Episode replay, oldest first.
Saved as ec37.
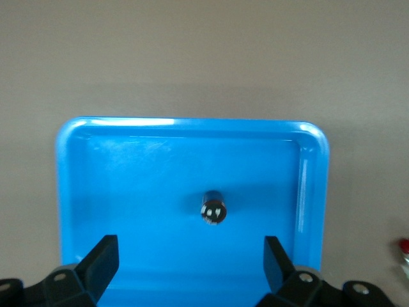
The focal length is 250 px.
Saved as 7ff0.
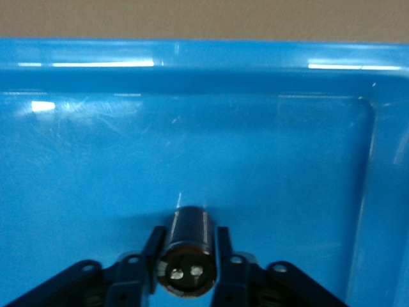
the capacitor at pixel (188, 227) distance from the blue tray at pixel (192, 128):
5.7 cm
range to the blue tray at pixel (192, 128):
14.9 cm
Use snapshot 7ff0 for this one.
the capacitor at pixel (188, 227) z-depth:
13.5 cm
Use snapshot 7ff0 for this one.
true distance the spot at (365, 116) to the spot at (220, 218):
11.0 cm
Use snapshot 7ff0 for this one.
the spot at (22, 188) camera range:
15.3 cm
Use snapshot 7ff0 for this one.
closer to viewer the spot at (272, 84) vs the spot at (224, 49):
The spot at (224, 49)
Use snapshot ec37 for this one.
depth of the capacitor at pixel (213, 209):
28.9 cm
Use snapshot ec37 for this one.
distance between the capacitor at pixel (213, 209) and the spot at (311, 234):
13.5 cm
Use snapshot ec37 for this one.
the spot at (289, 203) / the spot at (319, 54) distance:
19.8 cm
